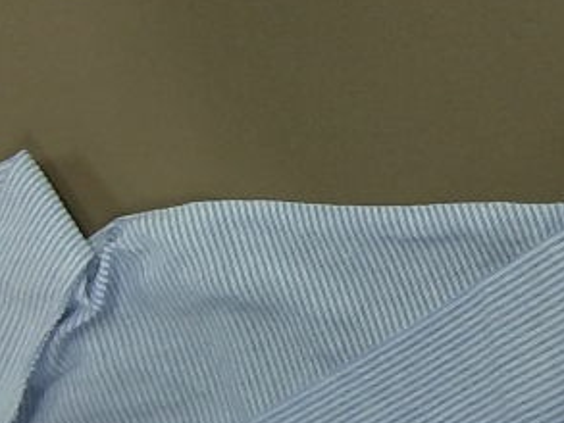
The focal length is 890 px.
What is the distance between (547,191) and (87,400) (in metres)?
0.178

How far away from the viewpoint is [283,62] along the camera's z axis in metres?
0.296

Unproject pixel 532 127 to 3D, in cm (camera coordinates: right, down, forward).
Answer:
(7.7, -2.6, 26.8)

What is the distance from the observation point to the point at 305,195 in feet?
0.977

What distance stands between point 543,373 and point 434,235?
0.178 feet

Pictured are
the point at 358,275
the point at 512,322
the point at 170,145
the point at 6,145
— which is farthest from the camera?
the point at 6,145

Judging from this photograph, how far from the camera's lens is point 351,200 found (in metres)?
0.292

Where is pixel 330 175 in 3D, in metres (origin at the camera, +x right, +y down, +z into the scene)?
(0.016, -0.012, 0.294)

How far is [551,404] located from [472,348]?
0.030m

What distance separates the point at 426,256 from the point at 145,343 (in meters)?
0.107

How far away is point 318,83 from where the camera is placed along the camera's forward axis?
29.2 centimetres

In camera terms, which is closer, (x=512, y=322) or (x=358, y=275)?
(x=512, y=322)

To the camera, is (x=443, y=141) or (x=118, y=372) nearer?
(x=443, y=141)

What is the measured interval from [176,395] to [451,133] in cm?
13.4

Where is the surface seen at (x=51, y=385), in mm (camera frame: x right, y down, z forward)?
(-82, 62, 335)

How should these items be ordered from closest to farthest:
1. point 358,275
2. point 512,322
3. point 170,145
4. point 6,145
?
point 512,322 → point 358,275 → point 170,145 → point 6,145

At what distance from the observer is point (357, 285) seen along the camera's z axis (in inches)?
11.45

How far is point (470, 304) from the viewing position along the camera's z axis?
27.6 centimetres

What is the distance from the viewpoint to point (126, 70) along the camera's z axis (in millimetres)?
317

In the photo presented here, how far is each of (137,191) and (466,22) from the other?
129mm

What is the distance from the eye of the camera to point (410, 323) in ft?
0.935

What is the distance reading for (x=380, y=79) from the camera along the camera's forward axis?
0.285 metres

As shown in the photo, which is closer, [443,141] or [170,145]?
[443,141]
